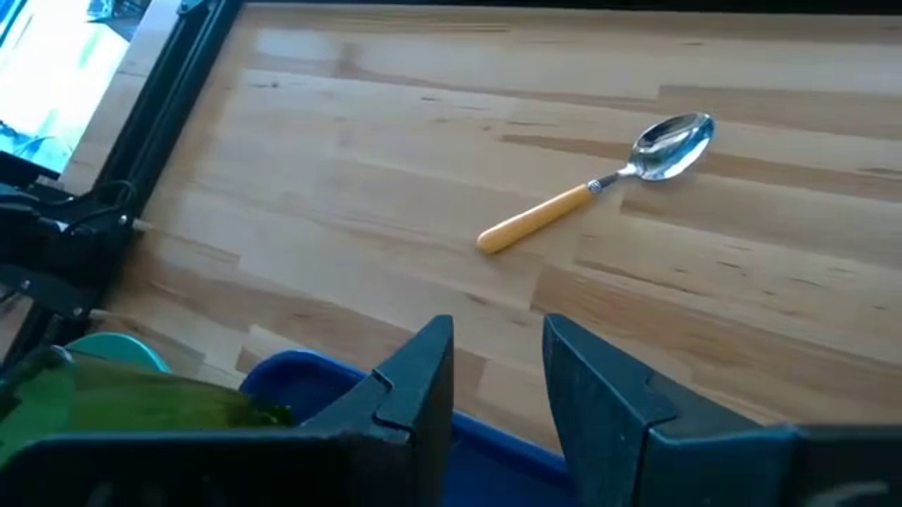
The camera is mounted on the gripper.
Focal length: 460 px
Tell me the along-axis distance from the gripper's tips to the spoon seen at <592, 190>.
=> about 10.1 in
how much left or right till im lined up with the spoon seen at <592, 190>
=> 3.7 in right
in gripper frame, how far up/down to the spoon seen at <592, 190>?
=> 0.9 in down
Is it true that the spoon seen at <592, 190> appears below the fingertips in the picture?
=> no
